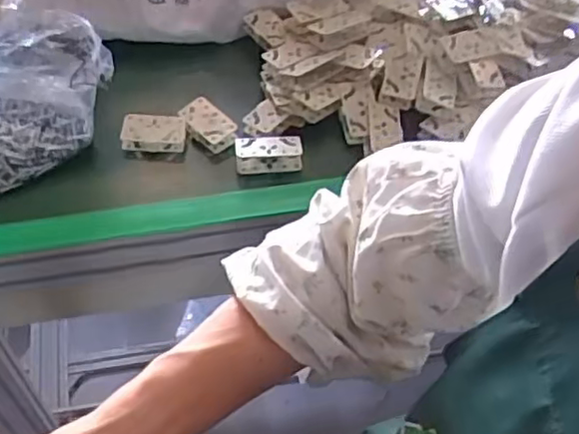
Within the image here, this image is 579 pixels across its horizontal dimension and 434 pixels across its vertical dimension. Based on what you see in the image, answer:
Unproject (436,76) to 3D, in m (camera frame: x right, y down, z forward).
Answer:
(0.181, -0.174, 0.858)

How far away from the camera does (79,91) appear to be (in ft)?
2.590

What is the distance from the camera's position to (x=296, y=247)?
426mm

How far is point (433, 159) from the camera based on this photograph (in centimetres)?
39.0

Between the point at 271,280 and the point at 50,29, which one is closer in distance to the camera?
the point at 271,280

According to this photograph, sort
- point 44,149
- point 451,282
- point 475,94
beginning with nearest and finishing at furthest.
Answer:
point 451,282, point 44,149, point 475,94

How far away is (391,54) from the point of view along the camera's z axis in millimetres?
865

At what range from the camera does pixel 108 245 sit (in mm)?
735

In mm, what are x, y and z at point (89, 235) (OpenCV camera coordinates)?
(-228, 21, 727)

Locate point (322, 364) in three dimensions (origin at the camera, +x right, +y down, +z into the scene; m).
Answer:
(0.020, 0.093, 0.413)

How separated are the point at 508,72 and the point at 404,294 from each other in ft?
1.922

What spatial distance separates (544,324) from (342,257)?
0.163 meters

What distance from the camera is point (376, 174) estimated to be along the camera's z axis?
1.330 feet

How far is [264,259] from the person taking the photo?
0.418 meters

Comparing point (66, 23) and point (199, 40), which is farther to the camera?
point (199, 40)

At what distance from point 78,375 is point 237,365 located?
3.575ft

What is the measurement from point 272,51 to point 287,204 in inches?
9.20

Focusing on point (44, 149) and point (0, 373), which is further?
point (0, 373)

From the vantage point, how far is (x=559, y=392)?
0.247 meters

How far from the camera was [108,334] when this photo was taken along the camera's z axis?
1.393 m

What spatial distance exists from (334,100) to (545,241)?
0.591 m

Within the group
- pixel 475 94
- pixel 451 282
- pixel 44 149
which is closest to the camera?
pixel 451 282

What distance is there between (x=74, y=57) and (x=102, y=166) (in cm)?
14.1
